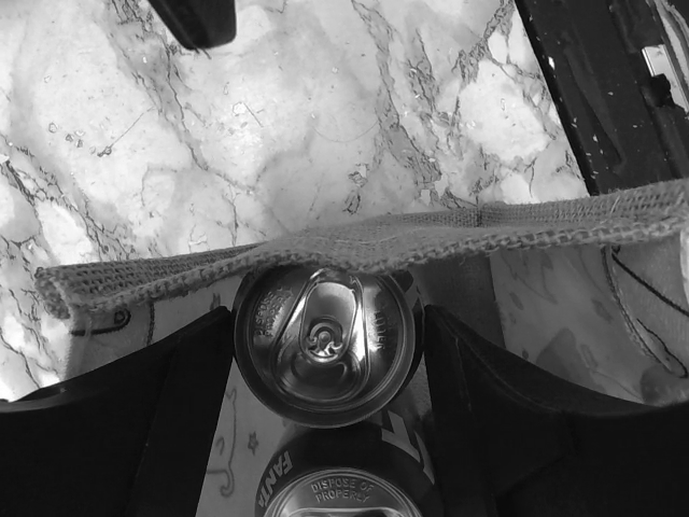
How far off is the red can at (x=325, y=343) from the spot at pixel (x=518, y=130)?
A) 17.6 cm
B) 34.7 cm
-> A
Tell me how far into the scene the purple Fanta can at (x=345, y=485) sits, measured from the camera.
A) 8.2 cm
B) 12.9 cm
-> B
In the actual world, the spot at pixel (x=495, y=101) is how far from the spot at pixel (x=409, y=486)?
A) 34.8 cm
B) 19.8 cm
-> B
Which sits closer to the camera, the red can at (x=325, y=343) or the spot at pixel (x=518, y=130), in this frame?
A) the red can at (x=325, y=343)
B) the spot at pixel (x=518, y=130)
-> A
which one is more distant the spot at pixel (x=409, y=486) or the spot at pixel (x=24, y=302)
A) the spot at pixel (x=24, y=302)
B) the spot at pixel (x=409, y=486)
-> A
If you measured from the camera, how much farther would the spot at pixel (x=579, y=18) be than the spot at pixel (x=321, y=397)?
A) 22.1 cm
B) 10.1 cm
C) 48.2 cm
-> B
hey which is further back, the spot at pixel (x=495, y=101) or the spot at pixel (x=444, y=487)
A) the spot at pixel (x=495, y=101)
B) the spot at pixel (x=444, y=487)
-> A
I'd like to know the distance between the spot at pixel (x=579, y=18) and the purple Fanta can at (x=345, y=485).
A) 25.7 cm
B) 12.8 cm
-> A
